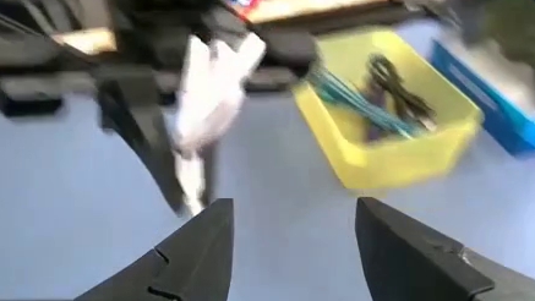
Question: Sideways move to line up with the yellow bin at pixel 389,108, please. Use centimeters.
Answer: Right 12.2 cm.

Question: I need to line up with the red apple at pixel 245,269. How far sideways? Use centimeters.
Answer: Not in the image.

